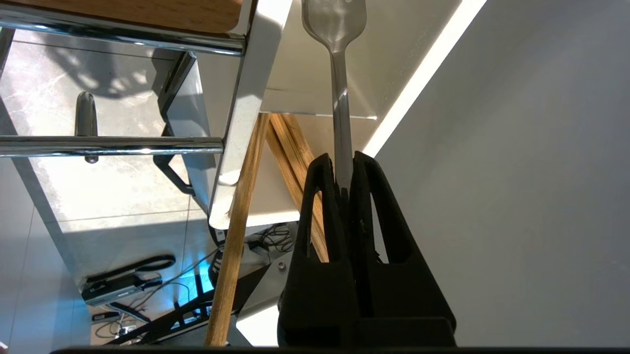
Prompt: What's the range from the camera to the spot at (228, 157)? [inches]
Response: approx. 5.3 in

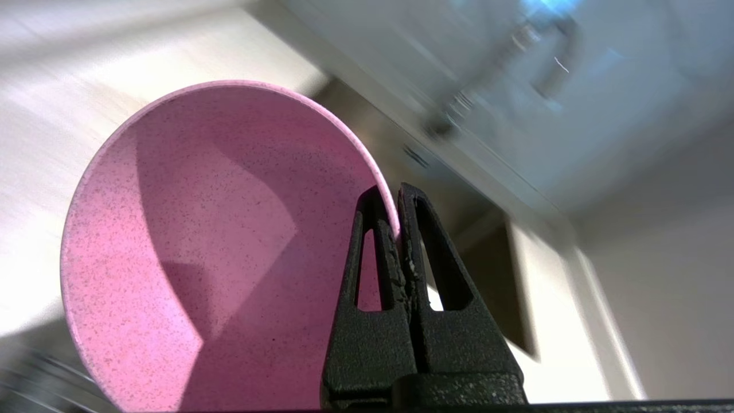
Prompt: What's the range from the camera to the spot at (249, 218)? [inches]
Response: approx. 6.8 in

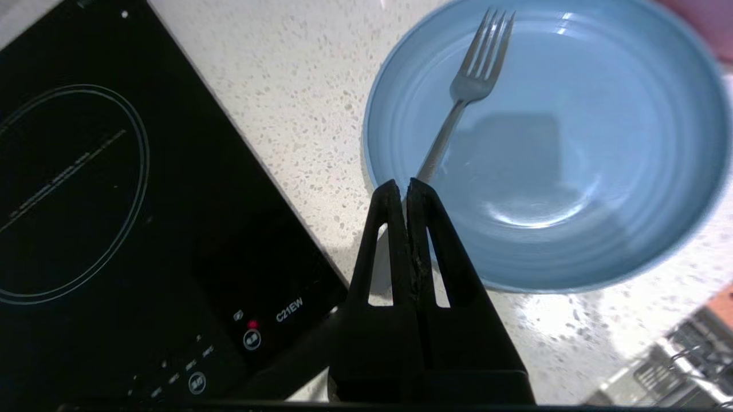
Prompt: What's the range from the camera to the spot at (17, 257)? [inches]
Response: approx. 11.3 in

